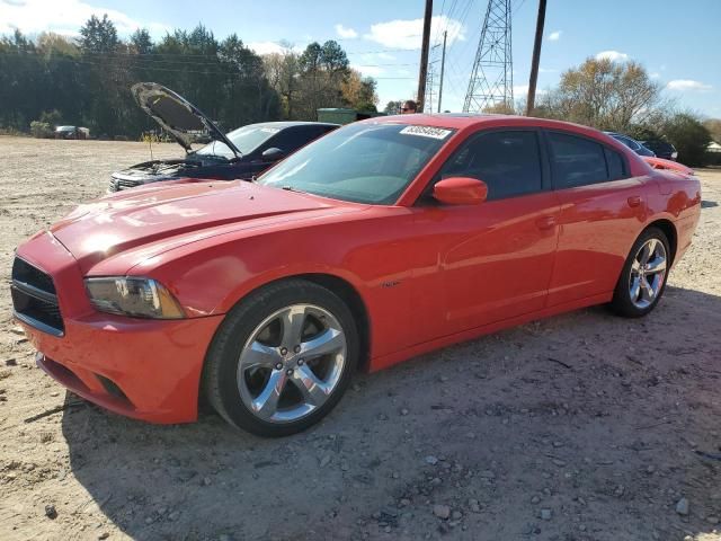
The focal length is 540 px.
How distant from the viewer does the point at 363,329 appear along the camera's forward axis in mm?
2918

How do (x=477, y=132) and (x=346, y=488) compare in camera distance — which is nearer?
(x=346, y=488)

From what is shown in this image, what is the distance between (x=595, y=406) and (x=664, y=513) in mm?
899

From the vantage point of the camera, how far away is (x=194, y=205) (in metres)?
3.01

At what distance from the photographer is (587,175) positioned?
3957 mm

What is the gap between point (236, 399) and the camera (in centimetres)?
248

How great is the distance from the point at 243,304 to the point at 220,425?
2.47 ft

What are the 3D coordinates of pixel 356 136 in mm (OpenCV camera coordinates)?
(-28, -935, 3789)

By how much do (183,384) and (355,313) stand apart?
963 millimetres

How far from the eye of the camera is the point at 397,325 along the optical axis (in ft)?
9.77

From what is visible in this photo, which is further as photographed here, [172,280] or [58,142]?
[58,142]

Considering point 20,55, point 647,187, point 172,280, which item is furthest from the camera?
point 20,55

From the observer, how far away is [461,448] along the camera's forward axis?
268 cm

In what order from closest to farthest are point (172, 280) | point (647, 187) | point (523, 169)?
1. point (172, 280)
2. point (523, 169)
3. point (647, 187)

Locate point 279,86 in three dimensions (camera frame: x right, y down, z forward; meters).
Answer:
(-10.05, -22.97, 67.44)

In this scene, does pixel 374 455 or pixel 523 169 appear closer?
pixel 374 455

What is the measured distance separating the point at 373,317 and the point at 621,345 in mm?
2211

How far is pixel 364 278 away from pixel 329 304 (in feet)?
0.76

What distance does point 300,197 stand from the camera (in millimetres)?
3176

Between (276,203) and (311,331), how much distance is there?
763mm

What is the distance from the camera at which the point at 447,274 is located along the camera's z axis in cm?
310

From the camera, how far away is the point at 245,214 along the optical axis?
9.16 feet

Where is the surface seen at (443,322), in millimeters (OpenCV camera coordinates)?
(489, 309, 3193)
